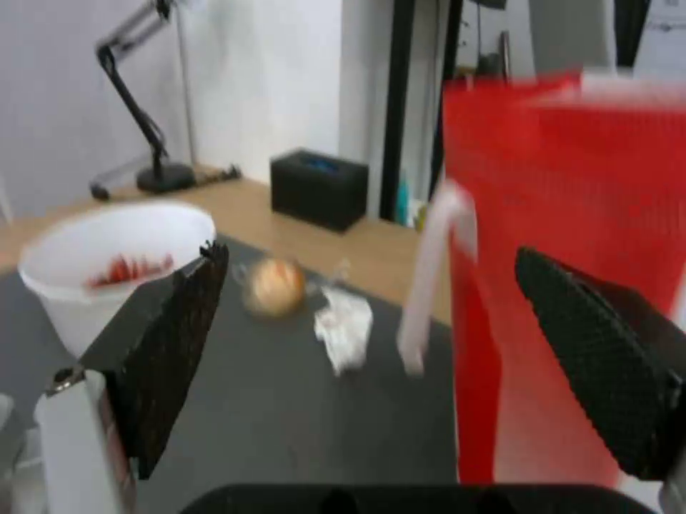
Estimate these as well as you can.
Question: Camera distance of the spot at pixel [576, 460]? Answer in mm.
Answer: 149 mm.

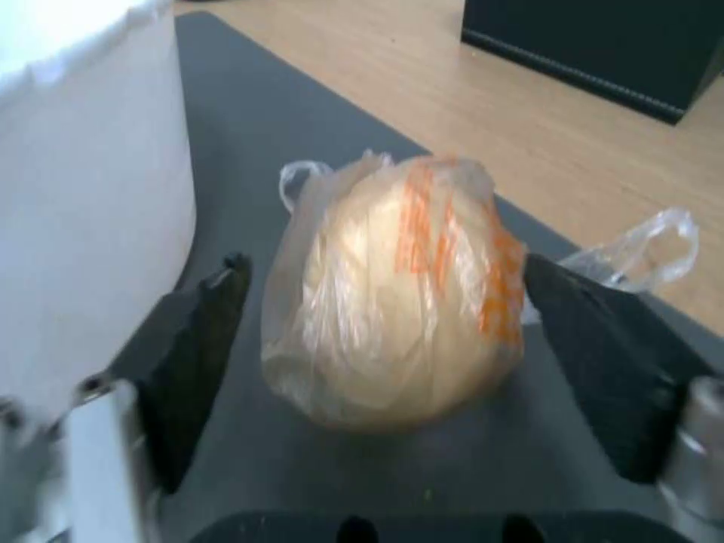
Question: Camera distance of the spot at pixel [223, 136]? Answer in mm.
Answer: 244 mm.

